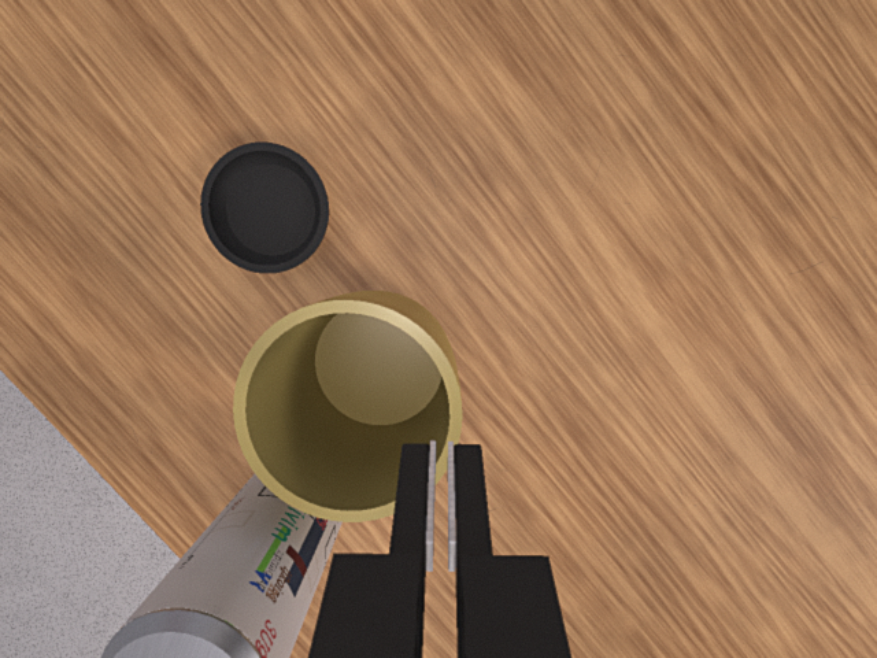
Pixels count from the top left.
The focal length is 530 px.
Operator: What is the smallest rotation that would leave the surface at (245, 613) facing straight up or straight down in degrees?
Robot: about 90 deg
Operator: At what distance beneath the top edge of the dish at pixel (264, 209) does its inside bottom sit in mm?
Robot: about 9 millimeters
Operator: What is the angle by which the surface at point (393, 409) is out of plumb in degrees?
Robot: about 90 deg
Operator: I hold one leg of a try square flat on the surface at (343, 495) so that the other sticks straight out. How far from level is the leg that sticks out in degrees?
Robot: about 0 deg
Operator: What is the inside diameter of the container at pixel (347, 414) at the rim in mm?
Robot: about 73 millimeters
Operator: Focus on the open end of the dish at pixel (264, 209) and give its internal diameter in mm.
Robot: about 55 millimeters
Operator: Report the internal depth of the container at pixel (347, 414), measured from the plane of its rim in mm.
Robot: about 87 millimeters
